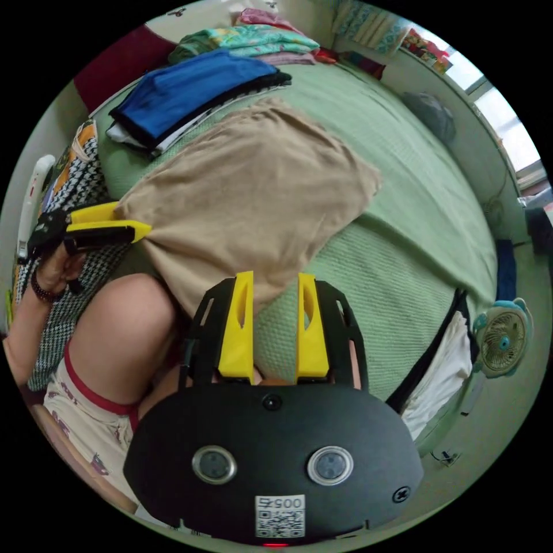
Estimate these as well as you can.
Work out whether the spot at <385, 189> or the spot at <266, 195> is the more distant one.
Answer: The spot at <385, 189> is further.
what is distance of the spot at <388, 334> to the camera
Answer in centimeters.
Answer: Approximately 22.7 cm.
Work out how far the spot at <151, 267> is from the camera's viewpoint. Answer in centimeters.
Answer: About 19.9 cm.
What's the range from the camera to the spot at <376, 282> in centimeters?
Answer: Around 23.2 cm.
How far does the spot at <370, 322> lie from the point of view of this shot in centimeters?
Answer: It's roughly 22.5 cm from the lens.
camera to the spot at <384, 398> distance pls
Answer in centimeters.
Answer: Looks like 21.5 cm.
